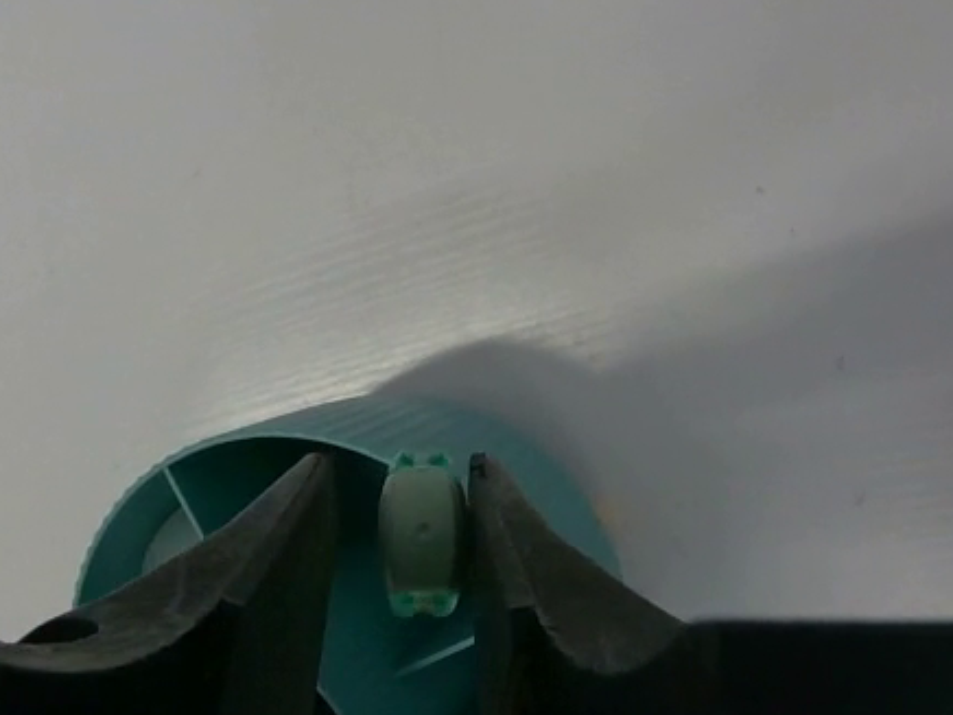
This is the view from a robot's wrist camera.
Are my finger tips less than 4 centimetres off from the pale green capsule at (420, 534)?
yep
